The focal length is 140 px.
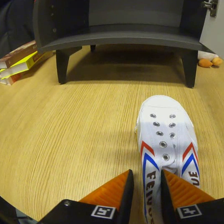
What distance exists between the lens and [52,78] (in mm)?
366

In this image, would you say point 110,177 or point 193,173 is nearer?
point 193,173

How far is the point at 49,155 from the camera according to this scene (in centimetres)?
19.8

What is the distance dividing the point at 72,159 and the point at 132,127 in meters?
0.109

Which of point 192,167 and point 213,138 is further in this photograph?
point 213,138

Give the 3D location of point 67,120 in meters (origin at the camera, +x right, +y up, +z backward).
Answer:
(-0.084, -0.017, -0.242)

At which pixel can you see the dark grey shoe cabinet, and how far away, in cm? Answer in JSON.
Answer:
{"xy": [123, 16], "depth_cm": 35.9}

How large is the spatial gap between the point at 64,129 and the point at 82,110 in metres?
0.052

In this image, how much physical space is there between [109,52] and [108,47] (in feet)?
0.191

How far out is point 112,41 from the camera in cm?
20.9

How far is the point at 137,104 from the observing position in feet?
0.801

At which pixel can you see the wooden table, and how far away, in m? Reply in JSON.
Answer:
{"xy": [52, 141], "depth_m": 0.216}

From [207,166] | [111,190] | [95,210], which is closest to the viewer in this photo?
[95,210]

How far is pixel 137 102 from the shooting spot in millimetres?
249

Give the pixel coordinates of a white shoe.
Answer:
(167, 141)

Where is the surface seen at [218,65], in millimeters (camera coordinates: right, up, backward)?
(342, 191, -329)

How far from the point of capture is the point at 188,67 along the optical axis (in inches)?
9.86

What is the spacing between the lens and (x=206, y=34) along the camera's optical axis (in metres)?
0.151

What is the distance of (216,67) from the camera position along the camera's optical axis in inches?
13.03

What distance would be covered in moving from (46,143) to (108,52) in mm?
393
